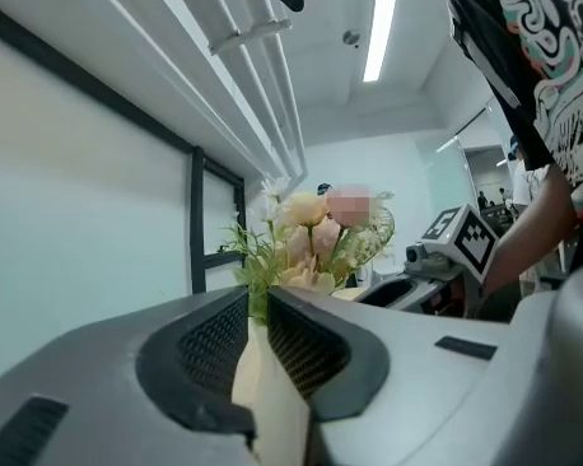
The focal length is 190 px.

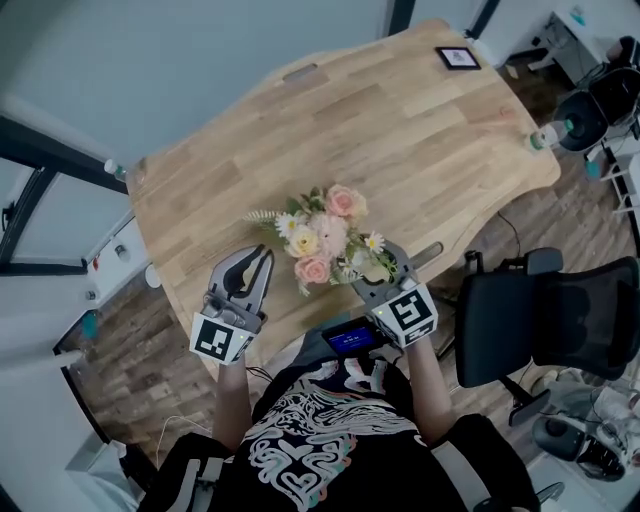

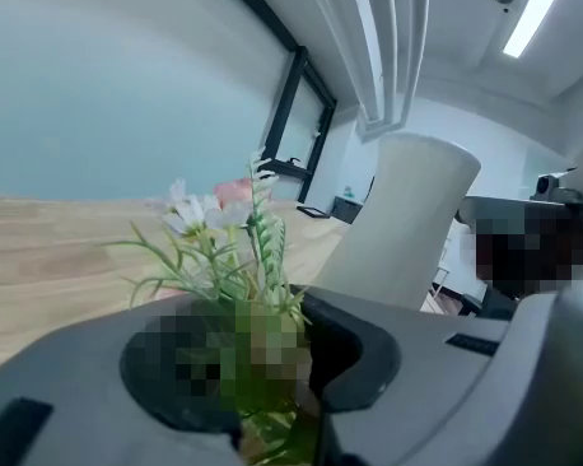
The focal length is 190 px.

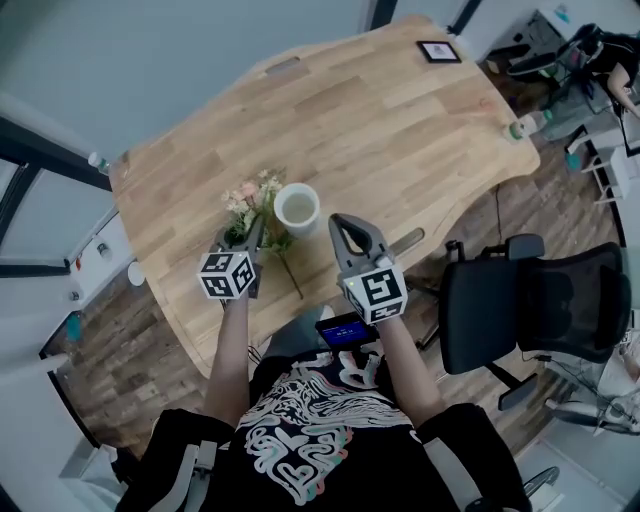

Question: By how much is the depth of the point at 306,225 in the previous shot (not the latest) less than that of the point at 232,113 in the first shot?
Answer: 0.53 m

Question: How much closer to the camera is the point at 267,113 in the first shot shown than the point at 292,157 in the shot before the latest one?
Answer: 0.39 m

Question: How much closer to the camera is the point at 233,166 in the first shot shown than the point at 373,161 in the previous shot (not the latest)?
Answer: 0.91 m

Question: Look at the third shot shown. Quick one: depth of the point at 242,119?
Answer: around 0.98 m

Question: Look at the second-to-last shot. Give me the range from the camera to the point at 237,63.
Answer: around 0.74 m

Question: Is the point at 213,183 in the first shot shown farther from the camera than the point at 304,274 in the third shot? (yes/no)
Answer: yes

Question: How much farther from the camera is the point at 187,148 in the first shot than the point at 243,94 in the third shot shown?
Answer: 0.32 m

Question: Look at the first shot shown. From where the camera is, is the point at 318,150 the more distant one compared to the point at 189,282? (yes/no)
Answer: yes

